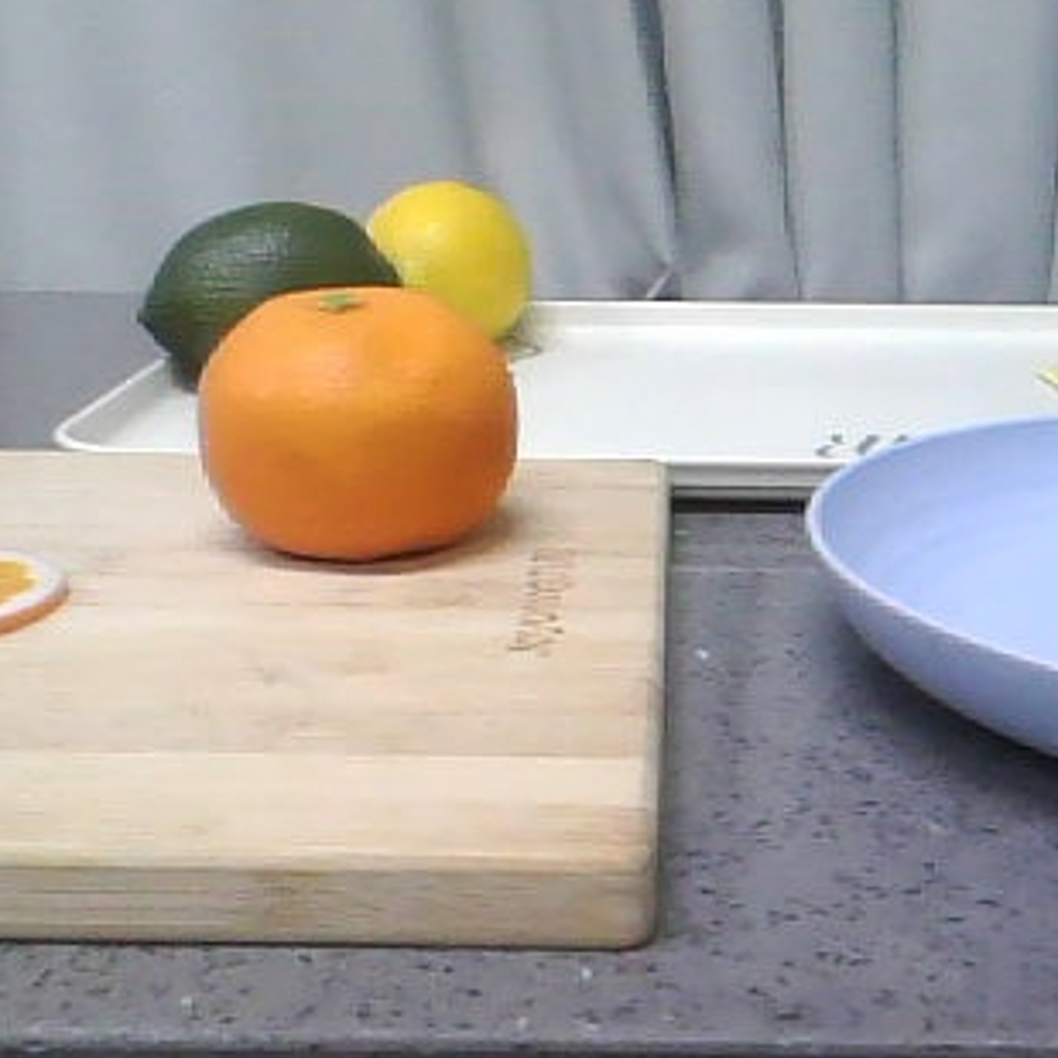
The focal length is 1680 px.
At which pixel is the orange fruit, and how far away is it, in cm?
(340, 422), 36.2 cm
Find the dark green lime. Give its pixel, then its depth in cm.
(231, 261), 58.4 cm
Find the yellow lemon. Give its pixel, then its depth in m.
(446, 241), 0.638 m
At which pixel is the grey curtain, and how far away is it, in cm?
(655, 124), 79.9 cm
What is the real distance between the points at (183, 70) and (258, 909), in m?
0.682
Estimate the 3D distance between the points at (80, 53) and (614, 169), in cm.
26.3
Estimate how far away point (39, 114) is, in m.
0.817
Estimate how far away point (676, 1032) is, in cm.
24.4
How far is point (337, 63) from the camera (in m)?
0.788
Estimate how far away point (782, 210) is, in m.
0.813
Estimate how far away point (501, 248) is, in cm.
65.2
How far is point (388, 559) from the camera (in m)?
0.384
